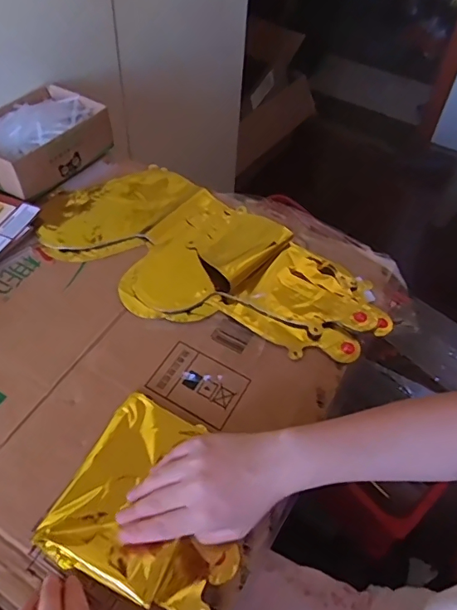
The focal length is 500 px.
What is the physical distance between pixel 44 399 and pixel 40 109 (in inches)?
17.12

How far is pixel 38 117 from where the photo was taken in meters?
0.683

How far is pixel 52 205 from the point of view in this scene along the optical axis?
68.1 centimetres

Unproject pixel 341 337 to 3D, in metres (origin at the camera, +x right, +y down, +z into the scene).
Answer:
(0.128, 0.036, 0.577)

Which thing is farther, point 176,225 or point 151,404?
point 176,225

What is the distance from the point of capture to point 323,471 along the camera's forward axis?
1.390 feet

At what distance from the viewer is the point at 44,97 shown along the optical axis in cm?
76.5

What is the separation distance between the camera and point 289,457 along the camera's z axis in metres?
0.418

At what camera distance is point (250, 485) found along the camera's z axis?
411mm

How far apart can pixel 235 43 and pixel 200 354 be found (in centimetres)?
94.9

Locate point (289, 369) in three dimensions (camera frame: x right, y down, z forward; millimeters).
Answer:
(66, 68, 549)

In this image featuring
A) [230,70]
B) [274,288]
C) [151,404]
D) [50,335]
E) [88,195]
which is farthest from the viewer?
[230,70]

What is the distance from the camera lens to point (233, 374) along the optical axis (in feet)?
1.768

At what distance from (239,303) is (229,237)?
0.104m

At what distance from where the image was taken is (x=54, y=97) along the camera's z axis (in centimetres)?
75.3

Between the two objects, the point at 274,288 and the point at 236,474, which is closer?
the point at 236,474

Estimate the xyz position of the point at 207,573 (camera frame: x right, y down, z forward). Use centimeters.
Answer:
(-1.7, 21.7, 42.5)

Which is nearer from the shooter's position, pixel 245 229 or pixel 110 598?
pixel 110 598

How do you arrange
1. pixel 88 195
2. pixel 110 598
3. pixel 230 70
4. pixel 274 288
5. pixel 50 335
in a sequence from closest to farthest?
pixel 110 598 < pixel 50 335 < pixel 274 288 < pixel 88 195 < pixel 230 70

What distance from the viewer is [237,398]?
0.524 meters

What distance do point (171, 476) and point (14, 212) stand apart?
422mm

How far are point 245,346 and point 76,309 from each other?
19.7cm

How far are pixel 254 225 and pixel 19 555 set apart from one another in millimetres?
442
